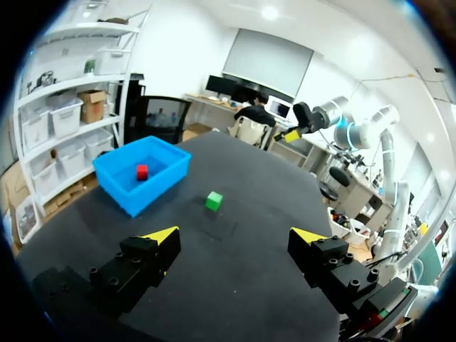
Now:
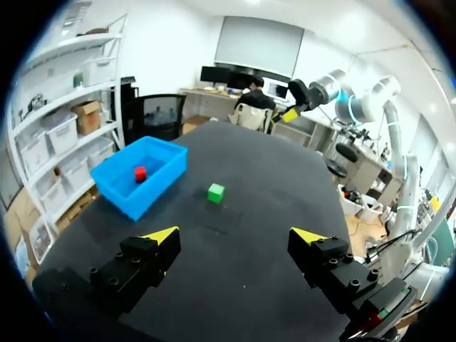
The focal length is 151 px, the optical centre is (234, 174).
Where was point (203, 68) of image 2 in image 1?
[210, 77]
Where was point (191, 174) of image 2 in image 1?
[191, 180]
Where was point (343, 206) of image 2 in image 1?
[332, 227]
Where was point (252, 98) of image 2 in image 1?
[253, 112]
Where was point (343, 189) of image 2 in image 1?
[332, 212]
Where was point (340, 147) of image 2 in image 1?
[334, 171]
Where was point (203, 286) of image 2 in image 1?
[196, 287]
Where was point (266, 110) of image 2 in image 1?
[265, 126]
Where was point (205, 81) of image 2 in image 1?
[210, 90]
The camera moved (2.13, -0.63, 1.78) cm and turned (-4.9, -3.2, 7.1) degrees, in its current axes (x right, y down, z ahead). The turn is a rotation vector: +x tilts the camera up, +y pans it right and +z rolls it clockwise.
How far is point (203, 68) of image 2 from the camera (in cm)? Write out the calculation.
Match in image 1: (210, 77)
Lens distortion: too large to triangulate
Depth by eye ≈ 253.0 cm
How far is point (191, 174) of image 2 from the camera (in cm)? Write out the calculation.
Match in image 1: (191, 180)
Lens distortion: small
Without the rotation = (191, 180) rotated by (4.9, 3.2, -7.1) degrees = (200, 172)
Shift in x = 200 − 191 = 9 px, too small to triangulate
Depth by eye ≈ 41.8 cm
